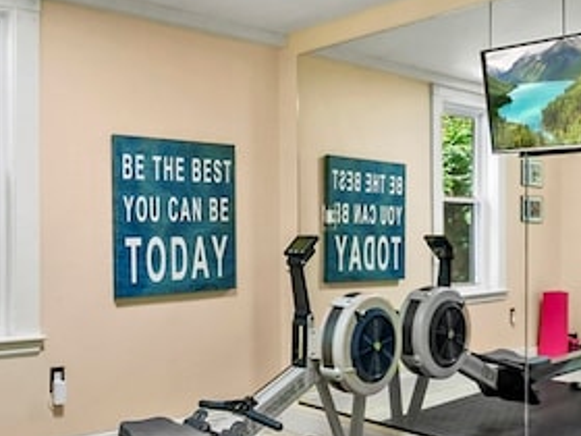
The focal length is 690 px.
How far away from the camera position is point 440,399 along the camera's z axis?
419cm

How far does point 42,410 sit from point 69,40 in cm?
203

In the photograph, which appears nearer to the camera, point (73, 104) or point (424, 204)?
point (73, 104)

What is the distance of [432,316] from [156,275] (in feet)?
5.18

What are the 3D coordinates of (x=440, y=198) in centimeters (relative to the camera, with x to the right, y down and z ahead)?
(88, -12, 450)

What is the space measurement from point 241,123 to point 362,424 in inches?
79.6

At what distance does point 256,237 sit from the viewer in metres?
4.70

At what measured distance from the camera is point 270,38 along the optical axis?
4.81 metres

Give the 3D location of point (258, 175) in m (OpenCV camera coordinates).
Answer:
(-0.23, -0.29, 4.73)

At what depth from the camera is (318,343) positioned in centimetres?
378

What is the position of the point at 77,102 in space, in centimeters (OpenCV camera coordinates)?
(-118, -65, 373)

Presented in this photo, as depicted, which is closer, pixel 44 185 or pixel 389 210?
pixel 44 185

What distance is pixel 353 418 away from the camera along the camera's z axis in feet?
13.1

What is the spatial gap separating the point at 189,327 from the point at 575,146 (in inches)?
89.7

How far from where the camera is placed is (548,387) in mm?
4053

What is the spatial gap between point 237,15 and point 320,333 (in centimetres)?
204

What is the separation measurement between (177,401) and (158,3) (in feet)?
7.90

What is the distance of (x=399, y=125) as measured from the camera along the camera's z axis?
4.61 meters

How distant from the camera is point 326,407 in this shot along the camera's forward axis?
396cm

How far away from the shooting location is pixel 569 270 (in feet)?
13.5
